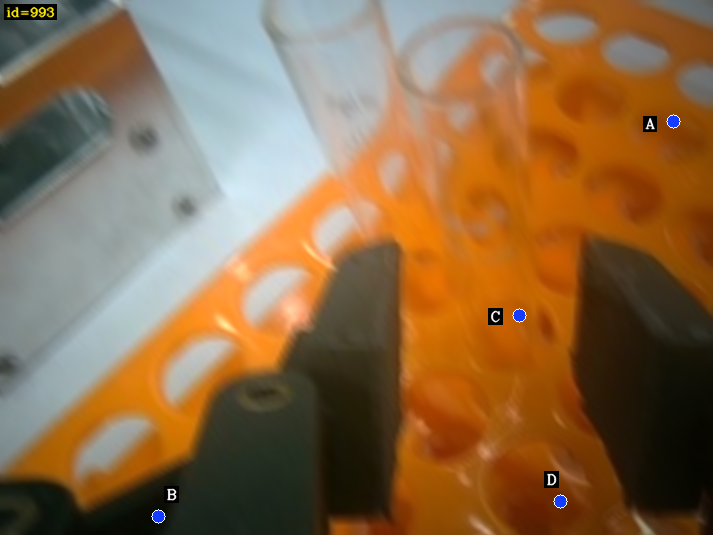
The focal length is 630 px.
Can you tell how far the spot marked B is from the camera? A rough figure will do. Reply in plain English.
It's about 70 mm away.

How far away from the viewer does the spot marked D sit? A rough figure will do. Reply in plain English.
107 mm.

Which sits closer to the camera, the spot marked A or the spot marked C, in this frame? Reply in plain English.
The spot marked C is in front.

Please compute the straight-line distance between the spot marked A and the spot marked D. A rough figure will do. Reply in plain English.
About 99 mm, straight-line.

